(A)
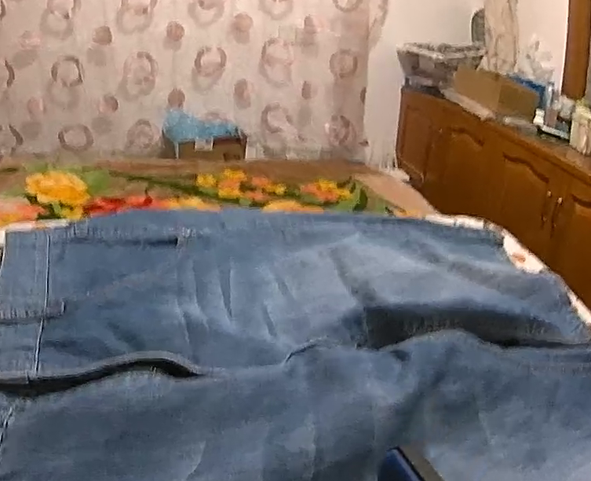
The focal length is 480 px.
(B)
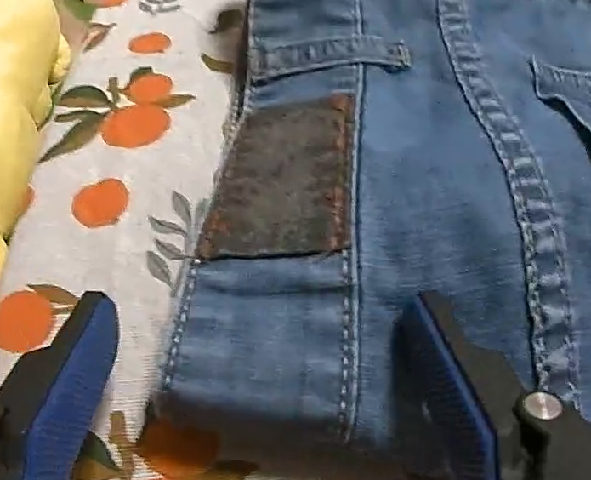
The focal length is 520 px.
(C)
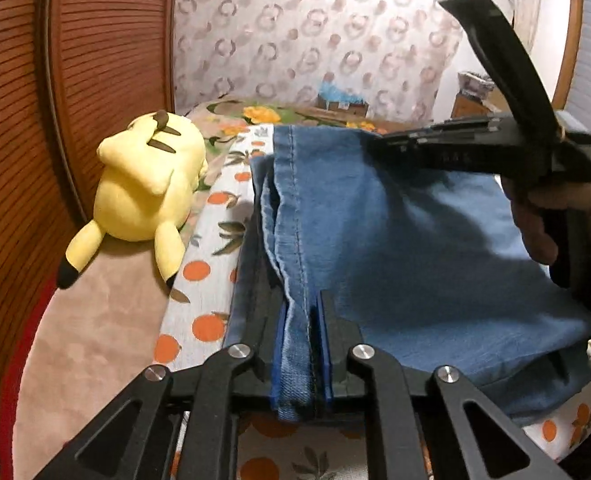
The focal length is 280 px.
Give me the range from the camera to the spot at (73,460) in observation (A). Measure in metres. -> That's 0.20m.
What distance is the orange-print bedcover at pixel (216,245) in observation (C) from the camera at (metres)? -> I'd estimate 0.22m.
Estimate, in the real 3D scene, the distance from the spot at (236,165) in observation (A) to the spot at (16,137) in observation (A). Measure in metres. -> 1.12m or so.
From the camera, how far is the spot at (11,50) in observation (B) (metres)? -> Around 0.46m.
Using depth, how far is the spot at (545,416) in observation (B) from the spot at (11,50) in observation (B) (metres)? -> I'd say 0.55m.
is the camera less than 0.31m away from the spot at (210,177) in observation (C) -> no
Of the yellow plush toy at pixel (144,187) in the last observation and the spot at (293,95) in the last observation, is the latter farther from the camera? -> yes
